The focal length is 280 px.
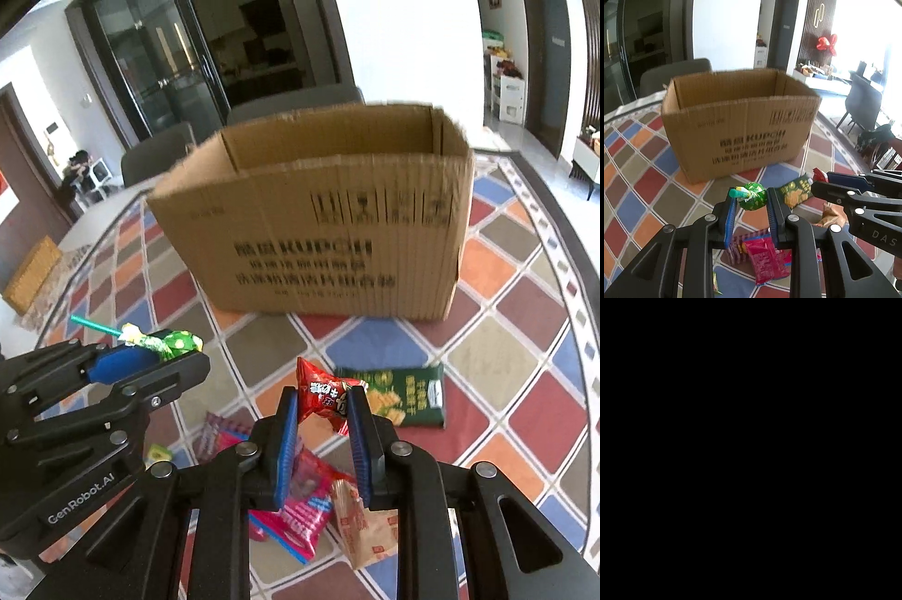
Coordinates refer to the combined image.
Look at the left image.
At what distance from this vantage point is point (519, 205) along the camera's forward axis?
0.29m

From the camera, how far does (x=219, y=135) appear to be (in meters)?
0.27

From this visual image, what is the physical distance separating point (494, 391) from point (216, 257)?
25.0cm

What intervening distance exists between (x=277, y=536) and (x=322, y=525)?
0.03m

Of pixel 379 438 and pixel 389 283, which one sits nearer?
pixel 379 438

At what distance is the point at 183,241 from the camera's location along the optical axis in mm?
217

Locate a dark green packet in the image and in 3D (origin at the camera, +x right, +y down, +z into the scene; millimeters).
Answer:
(399, 397), at (72, 71, 190)

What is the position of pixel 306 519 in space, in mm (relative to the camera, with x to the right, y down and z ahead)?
(2, 132, 135)

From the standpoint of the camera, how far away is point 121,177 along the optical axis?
1675mm

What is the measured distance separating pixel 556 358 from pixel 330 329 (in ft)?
0.71

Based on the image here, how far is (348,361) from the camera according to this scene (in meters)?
0.23

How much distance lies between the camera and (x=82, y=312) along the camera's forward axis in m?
0.42

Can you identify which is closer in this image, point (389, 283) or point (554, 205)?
point (389, 283)

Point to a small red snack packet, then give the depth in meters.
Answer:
(328, 397), 0.108 meters

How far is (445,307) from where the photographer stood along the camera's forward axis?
20.6 cm

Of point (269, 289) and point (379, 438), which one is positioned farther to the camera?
point (269, 289)

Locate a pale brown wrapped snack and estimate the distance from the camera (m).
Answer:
(365,526), 0.119 m

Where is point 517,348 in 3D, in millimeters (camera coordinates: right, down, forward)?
(186, 39, 191)

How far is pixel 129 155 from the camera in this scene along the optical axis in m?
0.83

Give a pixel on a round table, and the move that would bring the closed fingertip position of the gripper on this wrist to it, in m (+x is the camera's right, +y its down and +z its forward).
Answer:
(526, 295), offset (0.210, -0.052, 0.089)

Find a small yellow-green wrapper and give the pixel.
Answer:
(157, 455)

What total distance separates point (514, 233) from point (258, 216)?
0.30 m
